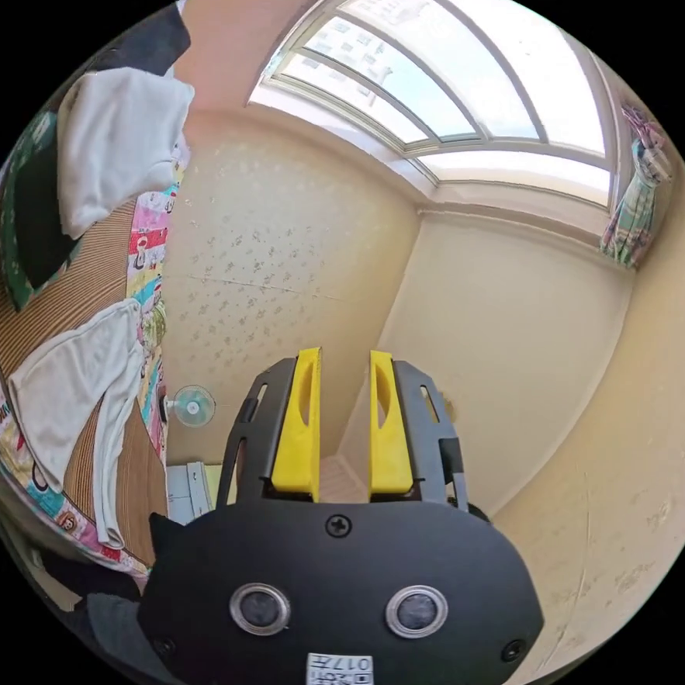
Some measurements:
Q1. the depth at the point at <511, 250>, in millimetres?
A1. 2033 mm.

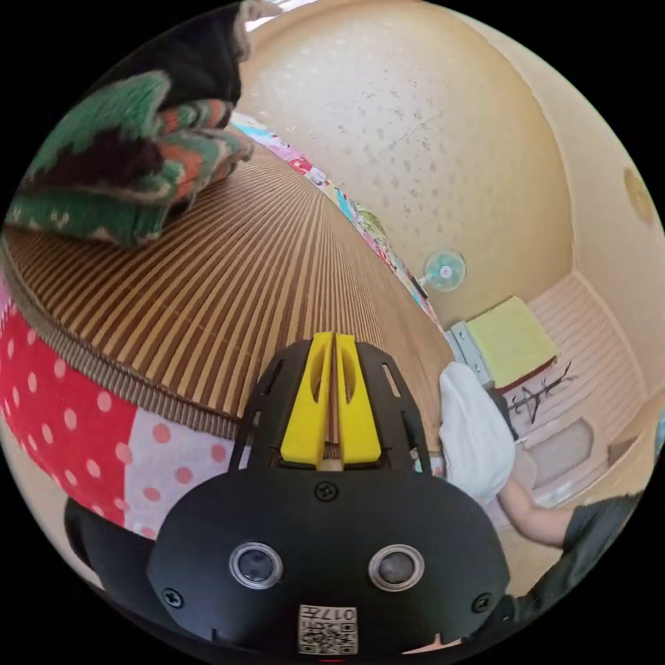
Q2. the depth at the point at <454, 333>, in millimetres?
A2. 2782 mm.

